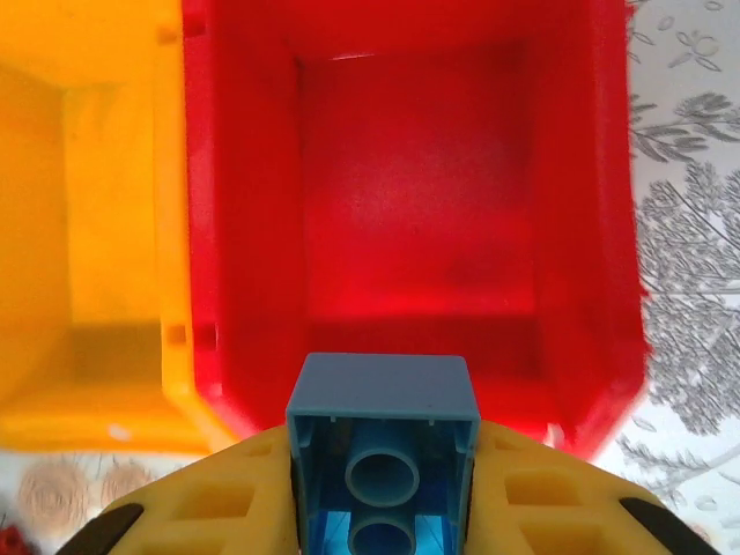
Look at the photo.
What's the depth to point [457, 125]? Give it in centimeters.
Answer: Somewhere near 19.2 centimeters.
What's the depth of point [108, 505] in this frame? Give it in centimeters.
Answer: Approximately 6.2 centimeters.
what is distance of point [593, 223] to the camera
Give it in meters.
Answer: It's roughly 0.123 meters from the lens.
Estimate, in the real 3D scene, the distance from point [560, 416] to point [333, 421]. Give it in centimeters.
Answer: It comes to 10.6 centimeters.
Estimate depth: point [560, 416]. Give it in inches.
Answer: I'd say 6.0 inches.
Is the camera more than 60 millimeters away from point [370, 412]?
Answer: Yes.
